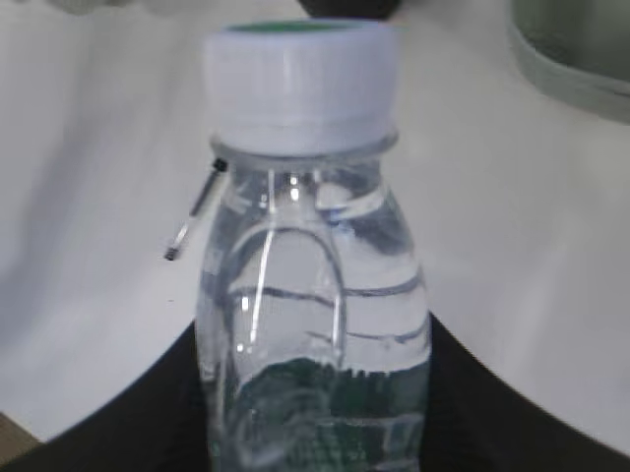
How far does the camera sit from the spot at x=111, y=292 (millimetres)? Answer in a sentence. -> The depth of the spot at x=111, y=292 is 412 mm.
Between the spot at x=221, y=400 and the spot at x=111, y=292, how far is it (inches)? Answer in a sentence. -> Going straight from the spot at x=111, y=292 to the spot at x=221, y=400 covers 13.9 in.
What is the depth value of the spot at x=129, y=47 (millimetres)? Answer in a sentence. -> The estimated depth of the spot at x=129, y=47 from the camera is 411 mm.
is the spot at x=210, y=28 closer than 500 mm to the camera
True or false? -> true
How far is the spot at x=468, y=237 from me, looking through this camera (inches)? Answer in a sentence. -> In camera coordinates, the spot at x=468, y=237 has a depth of 12.5 in.
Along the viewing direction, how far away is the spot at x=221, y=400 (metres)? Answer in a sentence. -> Looking through the camera, the spot at x=221, y=400 is about 0.096 m away.
